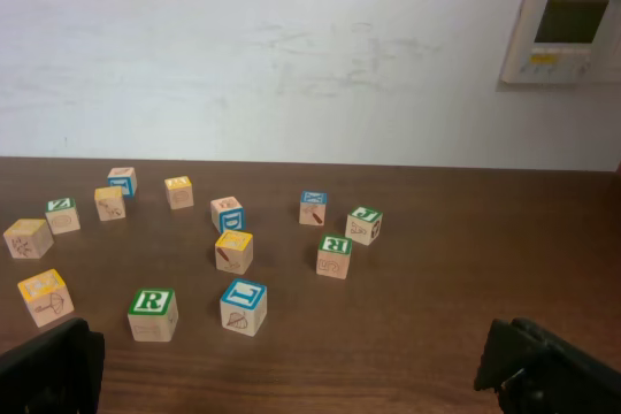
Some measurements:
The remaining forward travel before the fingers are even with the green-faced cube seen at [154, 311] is 16 cm.
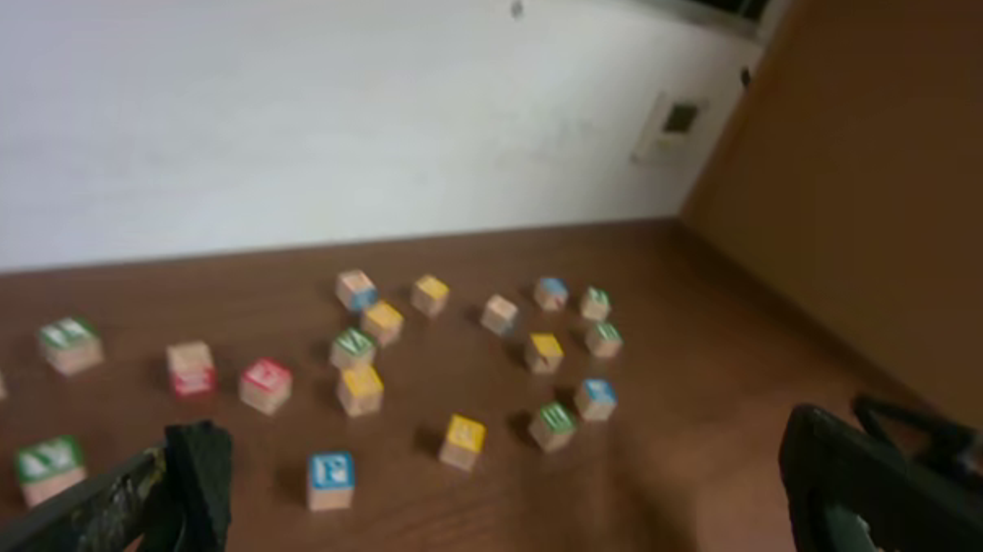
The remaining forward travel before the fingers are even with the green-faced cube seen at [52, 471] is 19 cm.
